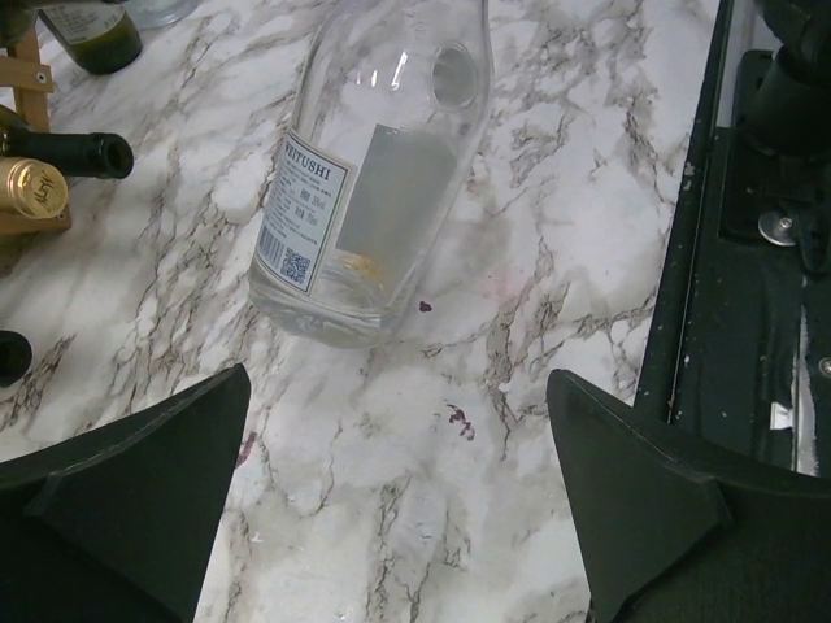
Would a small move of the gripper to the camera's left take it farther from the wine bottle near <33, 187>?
no

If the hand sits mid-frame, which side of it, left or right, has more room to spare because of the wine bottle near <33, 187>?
right

